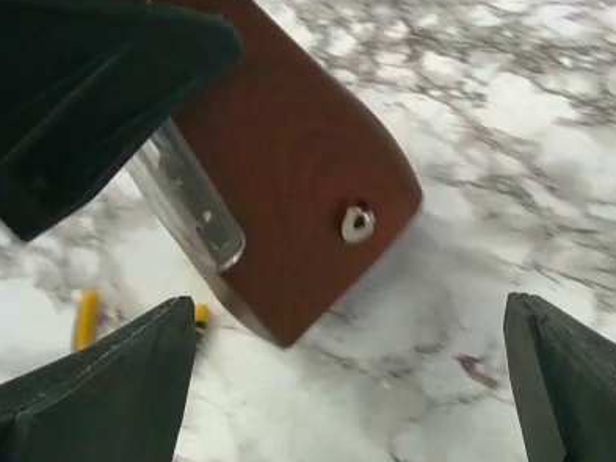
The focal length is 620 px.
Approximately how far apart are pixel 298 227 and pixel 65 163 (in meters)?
0.109

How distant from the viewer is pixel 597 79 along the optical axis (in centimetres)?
34.9

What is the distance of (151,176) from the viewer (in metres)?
0.234

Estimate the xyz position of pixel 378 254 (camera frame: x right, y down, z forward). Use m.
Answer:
(0.035, 0.011, 0.297)

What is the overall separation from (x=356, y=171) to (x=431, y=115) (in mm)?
154

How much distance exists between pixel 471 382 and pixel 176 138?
0.633 feet

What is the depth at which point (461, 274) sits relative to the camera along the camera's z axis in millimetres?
337

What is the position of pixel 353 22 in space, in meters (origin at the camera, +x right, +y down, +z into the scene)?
(0.036, -0.162, 0.475)

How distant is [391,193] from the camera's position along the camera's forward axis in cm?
28.4

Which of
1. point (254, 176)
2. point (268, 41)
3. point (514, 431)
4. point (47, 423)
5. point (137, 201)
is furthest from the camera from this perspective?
point (137, 201)

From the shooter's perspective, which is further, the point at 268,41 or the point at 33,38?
the point at 268,41

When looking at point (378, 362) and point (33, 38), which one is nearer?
point (33, 38)

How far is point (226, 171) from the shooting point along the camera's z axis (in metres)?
0.231

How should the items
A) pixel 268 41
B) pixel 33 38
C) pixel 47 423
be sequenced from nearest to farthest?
1. pixel 47 423
2. pixel 33 38
3. pixel 268 41

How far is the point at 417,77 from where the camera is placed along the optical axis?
41.8 centimetres

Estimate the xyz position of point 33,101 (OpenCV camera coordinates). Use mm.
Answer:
(-69, -33, 163)

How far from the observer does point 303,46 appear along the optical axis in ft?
1.611

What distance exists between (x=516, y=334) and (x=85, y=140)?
0.412 feet

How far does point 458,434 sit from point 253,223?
15.2cm

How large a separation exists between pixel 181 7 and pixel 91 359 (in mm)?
118

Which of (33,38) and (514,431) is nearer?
(33,38)

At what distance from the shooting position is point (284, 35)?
0.212 meters

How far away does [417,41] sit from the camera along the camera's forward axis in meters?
0.433
